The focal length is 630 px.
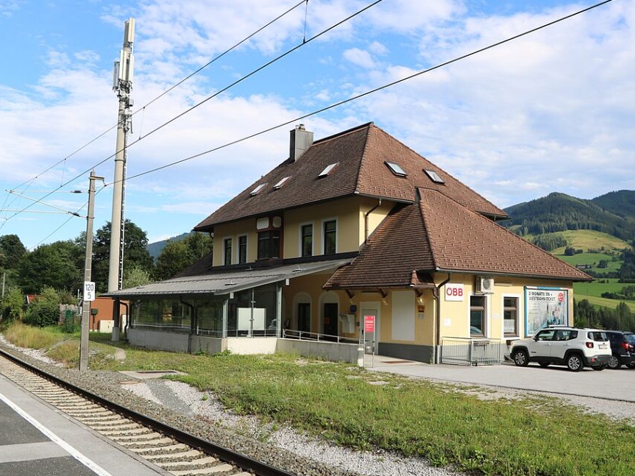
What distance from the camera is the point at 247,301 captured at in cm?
2646

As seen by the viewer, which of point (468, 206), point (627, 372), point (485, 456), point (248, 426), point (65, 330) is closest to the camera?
point (485, 456)

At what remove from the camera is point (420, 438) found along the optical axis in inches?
399

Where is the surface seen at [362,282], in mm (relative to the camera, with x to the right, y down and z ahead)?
(1817, 1816, 25477)

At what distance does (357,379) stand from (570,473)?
9300 mm

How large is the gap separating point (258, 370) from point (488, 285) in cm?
1035

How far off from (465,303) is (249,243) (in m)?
15.2

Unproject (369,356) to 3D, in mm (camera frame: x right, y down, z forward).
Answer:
(2096, 4751, 25264)

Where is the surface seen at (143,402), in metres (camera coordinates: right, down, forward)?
(-4.05, 3.81, 14.67)

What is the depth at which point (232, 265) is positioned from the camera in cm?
3757

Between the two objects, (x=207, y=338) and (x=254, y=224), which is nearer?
(x=207, y=338)

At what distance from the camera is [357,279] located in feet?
85.0

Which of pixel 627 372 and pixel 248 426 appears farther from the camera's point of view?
pixel 627 372

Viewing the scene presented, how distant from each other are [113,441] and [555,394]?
10.3 metres

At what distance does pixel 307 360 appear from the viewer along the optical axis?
23467 mm

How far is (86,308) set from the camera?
21557 millimetres

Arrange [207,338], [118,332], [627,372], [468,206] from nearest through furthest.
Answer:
[627,372]
[207,338]
[468,206]
[118,332]

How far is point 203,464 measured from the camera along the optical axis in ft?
29.4

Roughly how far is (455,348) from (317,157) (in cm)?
1555

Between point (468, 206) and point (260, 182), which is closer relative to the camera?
point (468, 206)

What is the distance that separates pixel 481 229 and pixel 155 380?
625 inches

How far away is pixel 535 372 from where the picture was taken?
67.9ft

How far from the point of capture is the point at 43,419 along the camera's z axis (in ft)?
39.5
